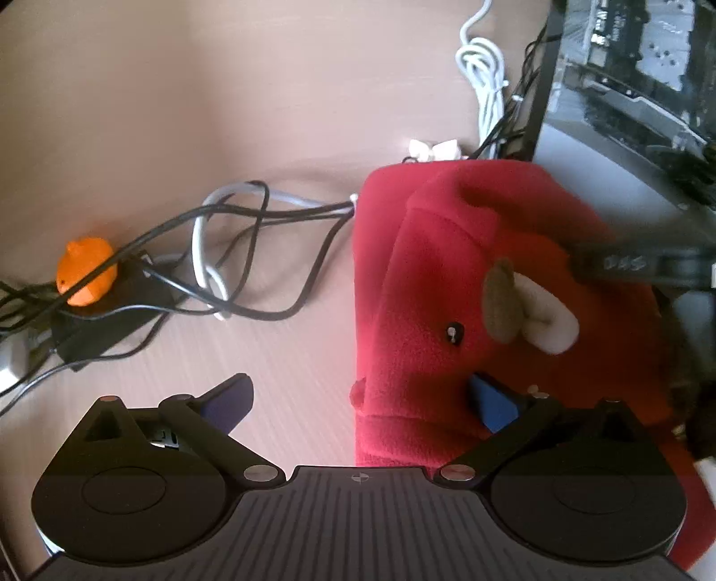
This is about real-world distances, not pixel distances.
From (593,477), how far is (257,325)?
0.212m

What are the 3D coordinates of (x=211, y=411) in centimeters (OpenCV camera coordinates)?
(-4.9, 3.6, 9.8)

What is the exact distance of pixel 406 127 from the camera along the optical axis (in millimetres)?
303

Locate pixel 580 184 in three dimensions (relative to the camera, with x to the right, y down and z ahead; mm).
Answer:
(217, -113, 278)

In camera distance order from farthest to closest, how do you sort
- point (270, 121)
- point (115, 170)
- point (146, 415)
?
point (270, 121), point (115, 170), point (146, 415)

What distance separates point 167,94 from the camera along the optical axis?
0.175 meters

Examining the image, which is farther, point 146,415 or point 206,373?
point 206,373

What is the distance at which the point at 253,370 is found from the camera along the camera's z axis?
0.661ft

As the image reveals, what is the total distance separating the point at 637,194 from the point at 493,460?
30.7 cm

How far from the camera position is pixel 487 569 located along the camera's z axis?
0.036m

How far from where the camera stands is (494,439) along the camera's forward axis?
0.073 meters

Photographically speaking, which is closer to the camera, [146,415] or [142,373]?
[146,415]

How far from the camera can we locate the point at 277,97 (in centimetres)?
22.3

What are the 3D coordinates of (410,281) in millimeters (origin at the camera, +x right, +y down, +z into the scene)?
(19, -7, 139)

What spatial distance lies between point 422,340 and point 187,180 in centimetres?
21.4

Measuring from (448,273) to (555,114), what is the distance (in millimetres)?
267

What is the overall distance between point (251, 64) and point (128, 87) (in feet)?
0.297

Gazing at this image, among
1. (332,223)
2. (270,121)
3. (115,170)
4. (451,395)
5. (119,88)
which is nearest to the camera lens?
(451,395)

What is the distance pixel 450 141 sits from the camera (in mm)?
315

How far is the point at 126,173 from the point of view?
0.629ft

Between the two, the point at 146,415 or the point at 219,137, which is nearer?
the point at 146,415

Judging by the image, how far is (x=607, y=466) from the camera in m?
0.053

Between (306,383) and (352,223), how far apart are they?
6.13 inches
